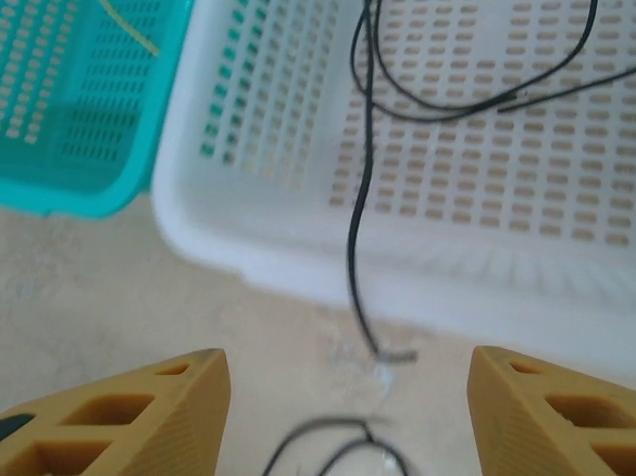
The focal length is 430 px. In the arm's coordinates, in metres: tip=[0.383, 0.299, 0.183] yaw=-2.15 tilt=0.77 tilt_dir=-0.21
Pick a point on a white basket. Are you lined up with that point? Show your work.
White basket: at (535, 230)
Where the gripper would land if lowered straight down: (446, 337)
Error right in the picture ≈ 0.052 m
Error up in the picture ≈ 0.057 m
Picture right, in the arm's axes = (cos(yaw), sin(yaw)) = (cos(-2.15), sin(-2.15)) = (-0.547, -0.837)
Picture up, in the arm's axes = (-sin(yaw), cos(yaw)) = (0.837, -0.547)
Move = error right × picture right + error up × picture up = 0.052 × (-0.547, -0.837) + 0.057 × (0.837, -0.547) = (0.019, -0.075) m
Target = tip + move = (0.383, 0.299) + (0.019, -0.075) = (0.402, 0.224) m
Distance to move = √(0.019² + (-0.075)²) = 0.077 m
Lined up (within 0.02 m)? 0.077 ≥ 0.02, so no
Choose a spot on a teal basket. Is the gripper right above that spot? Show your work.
Teal basket: at (85, 92)
Where the gripper would land if lowered straight down: (446, 337)
Error right in the picture ≈ -0.307 m
Error up in the picture ≈ 0.209 m
Picture right, in the arm's axes = (cos(yaw), sin(yaw)) = (cos(-2.15), sin(-2.15)) = (-0.547, -0.837)
Picture up, in the arm's axes = (-sin(yaw), cos(yaw)) = (0.837, -0.547)
Move = error right × picture right + error up × picture up = -0.307 × (-0.547, -0.837) + 0.209 × (0.837, -0.547) = (0.343, 0.143) m
Target = tip + move = (0.383, 0.299) + (0.343, 0.143) = (0.726, 0.442) m
Distance to move = √(0.343² + 0.143²) = 0.372 m
Lined up (within 0.02 m)? 0.372 ≥ 0.02, so no
